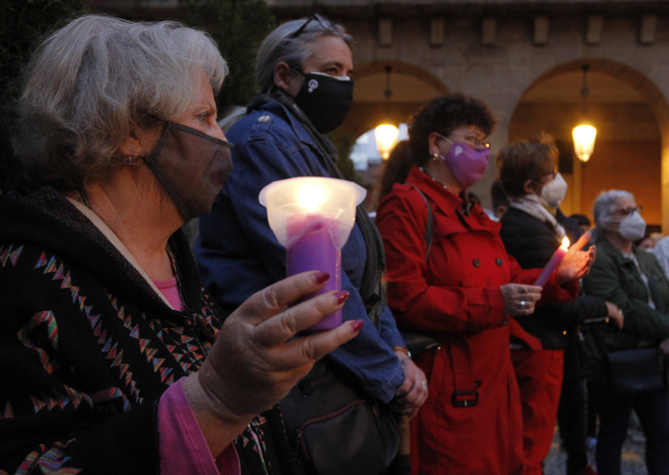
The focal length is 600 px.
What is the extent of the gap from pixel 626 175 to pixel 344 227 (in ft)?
57.6

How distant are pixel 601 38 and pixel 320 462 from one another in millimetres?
10372

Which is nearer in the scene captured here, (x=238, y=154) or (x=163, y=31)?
(x=163, y=31)

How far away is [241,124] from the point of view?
7.30 ft

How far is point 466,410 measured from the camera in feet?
8.60

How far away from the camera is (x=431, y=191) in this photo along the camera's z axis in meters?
2.93

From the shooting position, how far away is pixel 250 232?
1.99m

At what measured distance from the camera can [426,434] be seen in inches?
103

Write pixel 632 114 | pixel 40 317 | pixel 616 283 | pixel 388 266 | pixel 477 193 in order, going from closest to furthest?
pixel 40 317 → pixel 388 266 → pixel 616 283 → pixel 477 193 → pixel 632 114

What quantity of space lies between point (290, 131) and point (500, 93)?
8655 mm

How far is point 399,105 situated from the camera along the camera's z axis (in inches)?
601

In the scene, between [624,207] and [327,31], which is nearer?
[327,31]

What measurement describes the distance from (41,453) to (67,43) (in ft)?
2.92

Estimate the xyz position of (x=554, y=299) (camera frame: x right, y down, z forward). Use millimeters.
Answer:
(1161, 326, 3180)

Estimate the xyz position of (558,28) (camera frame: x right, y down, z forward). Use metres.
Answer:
(3.79, -3.53, 10.21)

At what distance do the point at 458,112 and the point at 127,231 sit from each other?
2.17m

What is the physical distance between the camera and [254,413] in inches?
42.4

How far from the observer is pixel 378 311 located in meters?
2.28

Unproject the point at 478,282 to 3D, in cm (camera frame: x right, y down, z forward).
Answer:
(67, 21, 278)

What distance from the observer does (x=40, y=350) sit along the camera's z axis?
1104 mm

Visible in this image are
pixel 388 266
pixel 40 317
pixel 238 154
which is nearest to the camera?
pixel 40 317

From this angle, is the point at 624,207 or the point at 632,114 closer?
the point at 624,207

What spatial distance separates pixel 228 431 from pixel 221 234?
3.68 feet
